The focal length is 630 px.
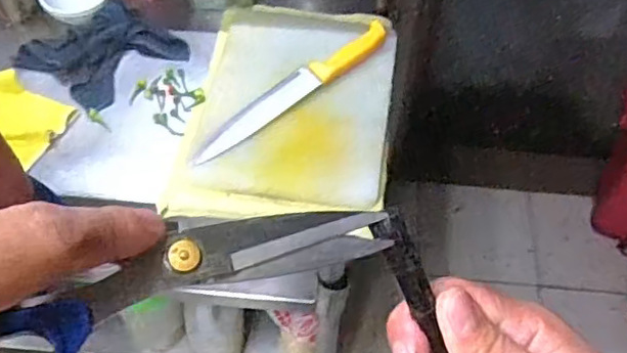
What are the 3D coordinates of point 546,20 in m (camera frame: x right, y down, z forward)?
(0.605, -0.404, 1.669)

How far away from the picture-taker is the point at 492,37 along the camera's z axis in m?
1.77

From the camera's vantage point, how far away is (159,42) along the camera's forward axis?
87.6 centimetres

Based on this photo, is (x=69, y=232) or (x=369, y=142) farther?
(x=369, y=142)

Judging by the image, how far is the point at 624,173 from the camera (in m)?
1.69

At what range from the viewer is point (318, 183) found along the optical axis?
0.73 m

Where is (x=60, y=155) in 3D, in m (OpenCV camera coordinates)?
(-0.303, -0.026, 0.751)

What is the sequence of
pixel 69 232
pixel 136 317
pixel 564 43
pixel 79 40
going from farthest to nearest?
pixel 564 43 → pixel 136 317 → pixel 79 40 → pixel 69 232

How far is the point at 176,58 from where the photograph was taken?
0.86 meters

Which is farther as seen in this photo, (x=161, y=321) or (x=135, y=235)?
(x=161, y=321)

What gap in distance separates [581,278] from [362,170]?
143.5 centimetres

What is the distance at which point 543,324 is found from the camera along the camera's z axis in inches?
9.95

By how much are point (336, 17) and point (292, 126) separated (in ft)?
0.68

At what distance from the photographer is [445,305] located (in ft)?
0.78

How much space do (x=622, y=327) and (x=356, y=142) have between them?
1246 mm

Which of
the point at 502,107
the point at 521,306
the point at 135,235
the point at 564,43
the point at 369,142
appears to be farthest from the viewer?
the point at 502,107

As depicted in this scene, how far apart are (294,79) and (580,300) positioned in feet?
4.03

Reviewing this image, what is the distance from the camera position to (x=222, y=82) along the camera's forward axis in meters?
0.83

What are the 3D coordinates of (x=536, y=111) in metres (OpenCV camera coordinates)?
(0.634, -0.186, 1.825)

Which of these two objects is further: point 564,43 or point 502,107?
point 502,107

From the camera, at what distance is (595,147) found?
5.806 feet

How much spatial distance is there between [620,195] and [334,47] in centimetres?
121.2

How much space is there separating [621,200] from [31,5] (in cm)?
152.1
